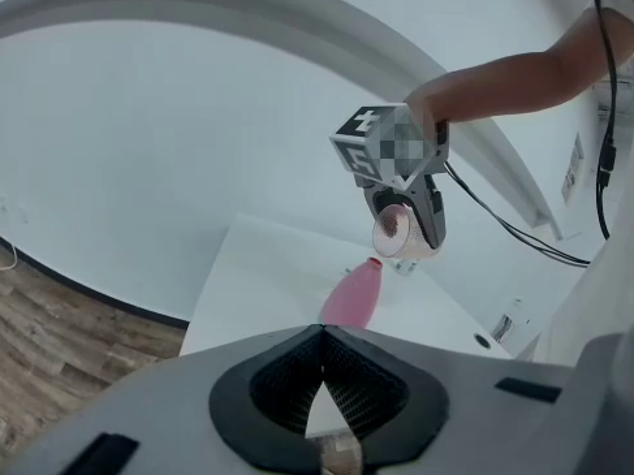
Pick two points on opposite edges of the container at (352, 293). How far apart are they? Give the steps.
Physical size ≈ 7.1 cm
Edges: (337, 285), (377, 305)
Size in pixels = sqrt((377 - 337)^2 + (305 - 285)^2) = 45 px
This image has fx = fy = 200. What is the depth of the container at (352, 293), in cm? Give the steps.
Distance from the camera = focal length * physical size / size in pixels = 200 * 7.1 / 45 = 31.6 cm
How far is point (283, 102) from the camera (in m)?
0.577
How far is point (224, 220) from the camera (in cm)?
69.0
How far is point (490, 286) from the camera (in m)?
1.321
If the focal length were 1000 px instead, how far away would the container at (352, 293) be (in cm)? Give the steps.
Distance from the camera = focal length * physical size / size in pixels = 1000 * 7.1 / 45 = 157.8 cm
